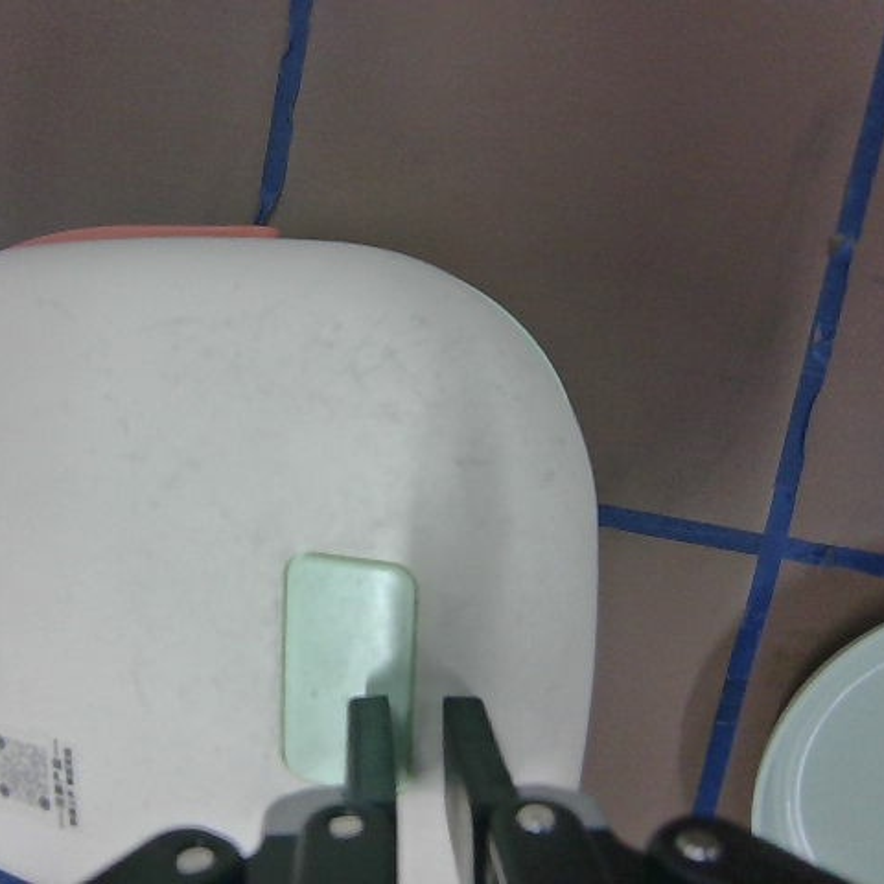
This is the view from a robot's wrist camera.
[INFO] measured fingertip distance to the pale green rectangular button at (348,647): 0.040m
